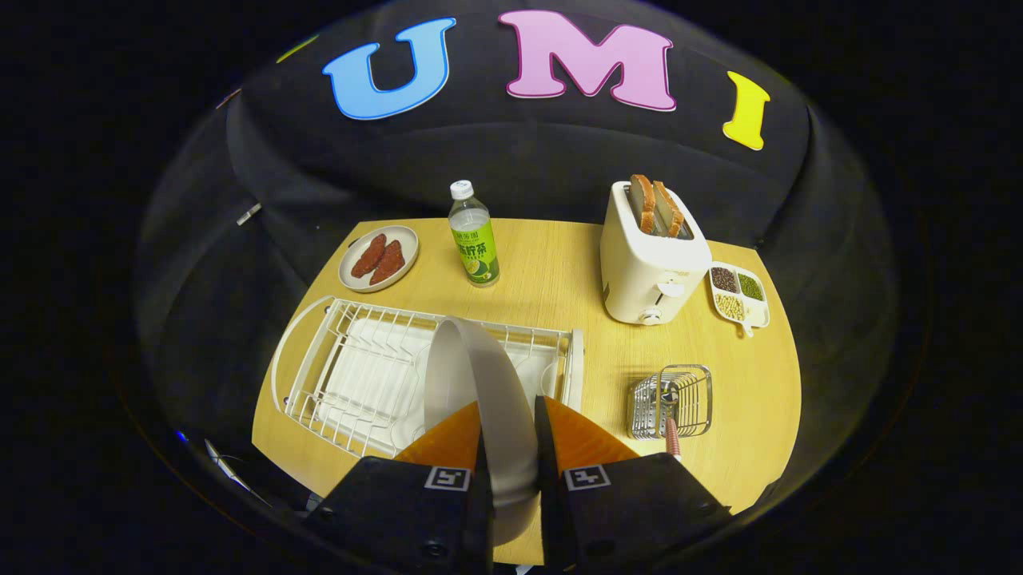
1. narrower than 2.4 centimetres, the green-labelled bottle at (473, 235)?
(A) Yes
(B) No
B
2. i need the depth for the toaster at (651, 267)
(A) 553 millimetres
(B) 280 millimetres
B
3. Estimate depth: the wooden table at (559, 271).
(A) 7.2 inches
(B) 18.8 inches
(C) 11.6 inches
B
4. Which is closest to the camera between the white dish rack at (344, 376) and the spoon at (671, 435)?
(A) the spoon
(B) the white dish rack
A
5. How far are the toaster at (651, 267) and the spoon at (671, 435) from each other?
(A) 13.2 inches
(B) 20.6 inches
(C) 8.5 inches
C
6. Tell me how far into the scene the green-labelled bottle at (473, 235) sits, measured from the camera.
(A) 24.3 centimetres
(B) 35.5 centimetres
B
